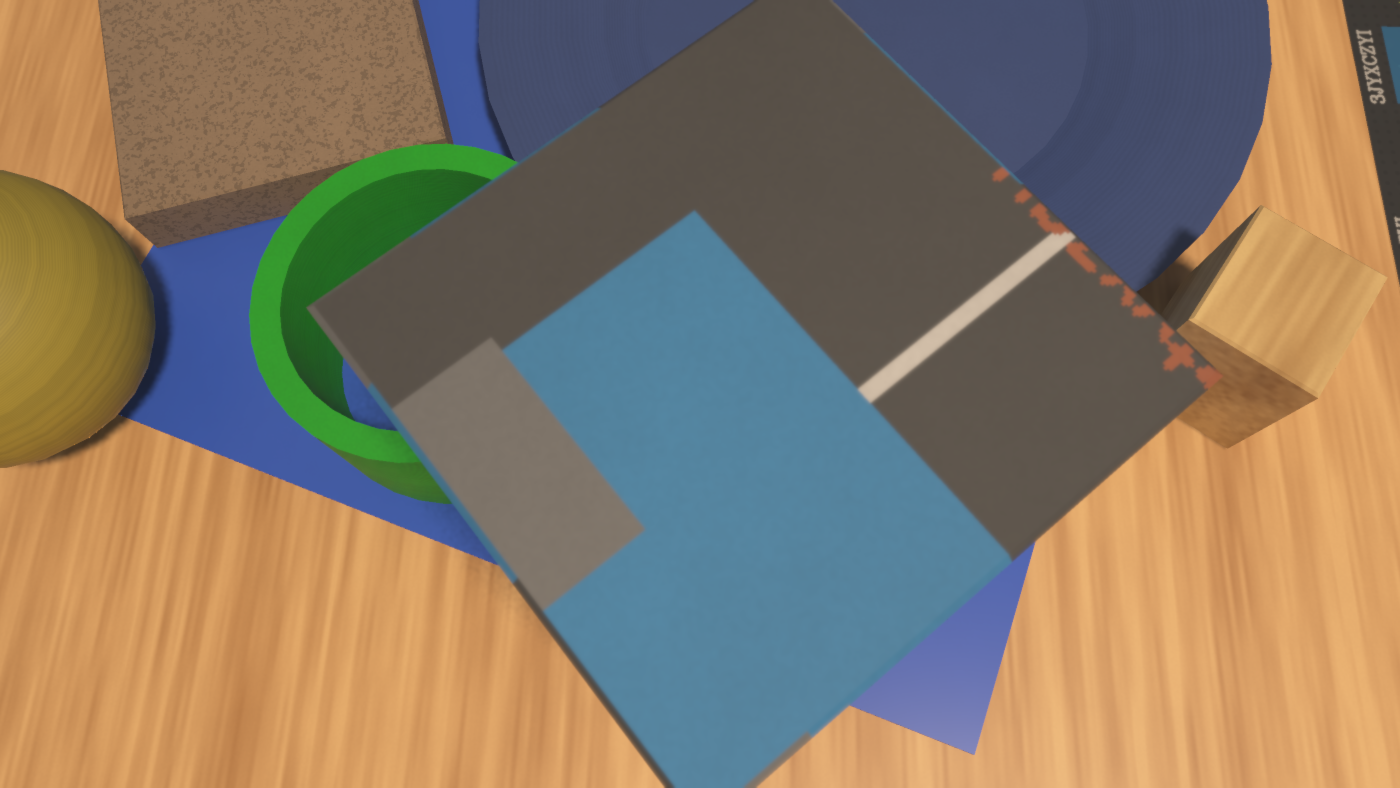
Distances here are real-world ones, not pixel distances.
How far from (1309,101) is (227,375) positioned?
1.199 feet

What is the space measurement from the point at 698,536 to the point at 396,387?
0.035 meters

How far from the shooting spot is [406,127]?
317mm

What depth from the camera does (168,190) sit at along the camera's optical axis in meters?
0.311

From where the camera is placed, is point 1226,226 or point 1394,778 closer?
point 1394,778

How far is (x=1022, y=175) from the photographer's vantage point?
328 millimetres

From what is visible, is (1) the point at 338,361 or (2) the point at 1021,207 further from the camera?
(1) the point at 338,361

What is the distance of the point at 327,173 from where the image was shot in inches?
12.47

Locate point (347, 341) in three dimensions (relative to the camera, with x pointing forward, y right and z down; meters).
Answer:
(0.107, -0.037, -0.005)

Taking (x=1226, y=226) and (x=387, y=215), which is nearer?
(x=387, y=215)

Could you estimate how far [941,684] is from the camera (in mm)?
283

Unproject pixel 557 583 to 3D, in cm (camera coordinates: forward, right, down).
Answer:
(9.8, -1.4, 1.8)

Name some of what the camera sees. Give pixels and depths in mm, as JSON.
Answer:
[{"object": "box", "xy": [757, 381], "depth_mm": 105}]

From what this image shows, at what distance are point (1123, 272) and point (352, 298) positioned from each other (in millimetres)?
259

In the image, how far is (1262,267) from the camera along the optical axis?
270 millimetres

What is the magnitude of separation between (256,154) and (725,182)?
9.91 inches

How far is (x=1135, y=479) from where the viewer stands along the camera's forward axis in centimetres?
30.3

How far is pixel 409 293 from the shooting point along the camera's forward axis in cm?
10.8
